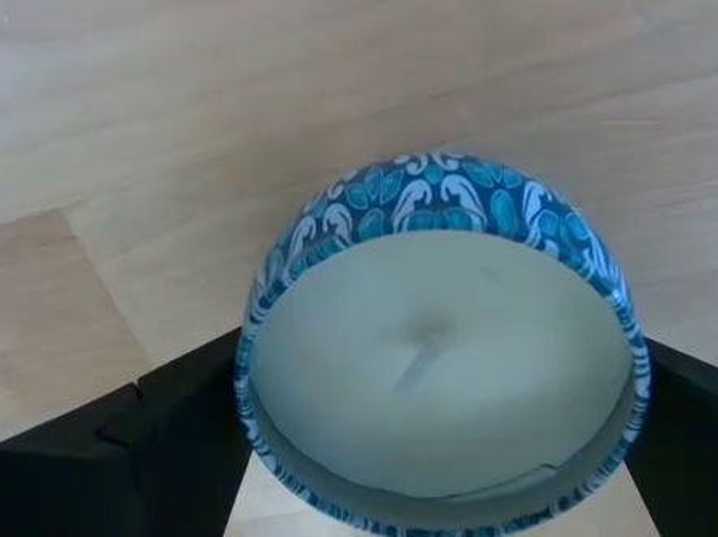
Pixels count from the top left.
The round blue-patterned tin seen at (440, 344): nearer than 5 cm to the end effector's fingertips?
yep

